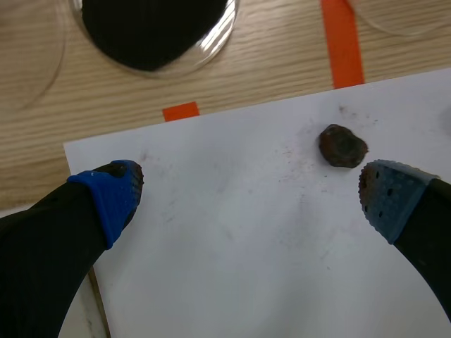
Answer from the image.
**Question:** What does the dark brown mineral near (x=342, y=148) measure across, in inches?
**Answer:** 1.0 in.

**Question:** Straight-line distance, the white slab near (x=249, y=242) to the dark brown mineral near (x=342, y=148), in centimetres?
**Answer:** 7.6 cm.

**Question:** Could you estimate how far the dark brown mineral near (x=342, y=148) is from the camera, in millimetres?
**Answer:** 151 mm.

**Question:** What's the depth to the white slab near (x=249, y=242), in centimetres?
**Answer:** 16.7 cm.

